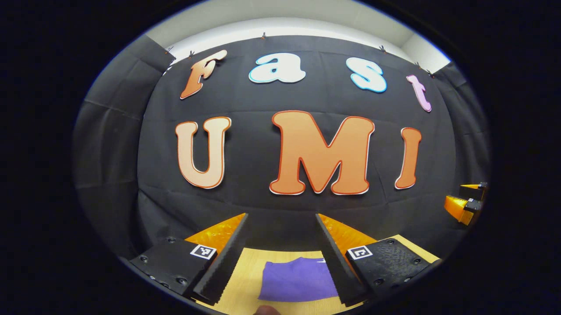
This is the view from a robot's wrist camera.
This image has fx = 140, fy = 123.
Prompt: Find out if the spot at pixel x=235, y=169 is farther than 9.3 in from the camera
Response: yes

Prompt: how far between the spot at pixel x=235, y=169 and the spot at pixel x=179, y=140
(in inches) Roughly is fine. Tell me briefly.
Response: 14 in

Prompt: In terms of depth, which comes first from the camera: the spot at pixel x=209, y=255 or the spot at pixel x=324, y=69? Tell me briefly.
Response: That's the spot at pixel x=209, y=255.

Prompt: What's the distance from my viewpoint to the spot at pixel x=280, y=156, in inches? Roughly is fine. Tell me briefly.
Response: About 20 in from the camera.

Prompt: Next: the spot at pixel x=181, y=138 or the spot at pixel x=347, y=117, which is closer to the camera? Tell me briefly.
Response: The spot at pixel x=347, y=117 is closer to the camera.

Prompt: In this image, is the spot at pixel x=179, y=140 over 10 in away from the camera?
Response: yes

